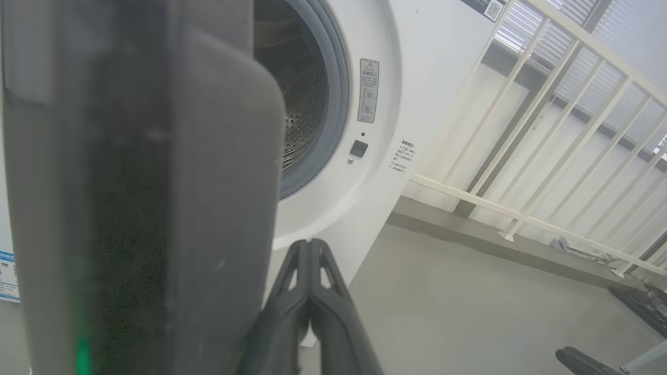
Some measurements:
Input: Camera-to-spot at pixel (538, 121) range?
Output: 1.37 m
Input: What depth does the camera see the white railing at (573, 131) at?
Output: 1.37 m
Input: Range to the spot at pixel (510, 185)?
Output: 1.49 m
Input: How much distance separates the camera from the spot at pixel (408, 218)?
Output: 1.44 m
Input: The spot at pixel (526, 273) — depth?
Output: 1.46 m
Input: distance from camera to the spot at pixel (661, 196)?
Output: 1.51 m
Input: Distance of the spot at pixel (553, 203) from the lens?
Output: 1.52 m
